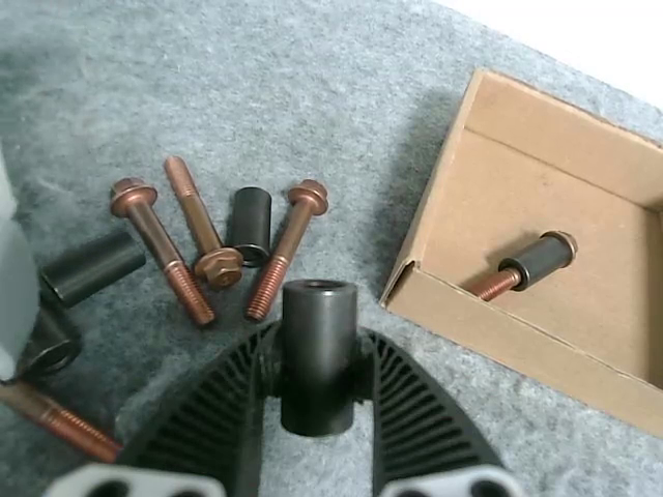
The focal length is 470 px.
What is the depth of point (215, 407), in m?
0.093
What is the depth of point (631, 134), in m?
0.261
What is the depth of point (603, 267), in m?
0.252
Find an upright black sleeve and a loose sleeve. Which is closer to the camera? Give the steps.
Upright black sleeve: pixel (319, 353), depth ≈ 11.4 cm
Loose sleeve: pixel (250, 222), depth ≈ 20.2 cm
Depths: 11.4 < 20.2
Closer to the camera: upright black sleeve
